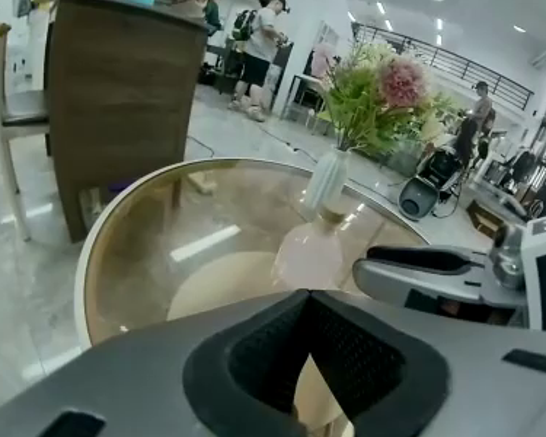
**Question:** Along the viewing direction, how far away is the point at (361, 280)? I need it in centimeters. No need to be exact. Format: JSON
**Answer:** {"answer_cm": 17}

**Question:** Along the viewing direction, how far away is the point at (404, 165)? I need it in centimeters. No need to be exact. Format: JSON
**Answer:** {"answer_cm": 260}

**Question:** Along the viewing direction, how far away is the point at (302, 139)? I need it in centimeters. No need to be exact. Format: JSON
**Answer:** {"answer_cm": 247}

**Question:** Along the viewing direction, how far away is the point at (408, 152)? I need it in centimeters. No need to be exact. Format: JSON
**Answer:** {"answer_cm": 252}

**Question:** Along the viewing direction, how far away is the point at (166, 101)? I need it in centimeters. No need to be exact. Format: JSON
**Answer:** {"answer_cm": 62}

**Question:** Along the viewing direction, how far away is the point at (149, 75)? I need it in centimeters. No need to be exact. Format: JSON
**Answer:** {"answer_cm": 53}

**Question:** Report the point-to-point distance between the point at (361, 280) and the point at (149, 75). I need it in centimeters. No need to be exact. Format: JSON
**Answer:** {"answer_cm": 73}

**Question:** Checking: how far is the point at (188, 56) from my camera right now? I need it in centimeters. No need to be exact. Format: JSON
**Answer:** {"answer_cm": 57}

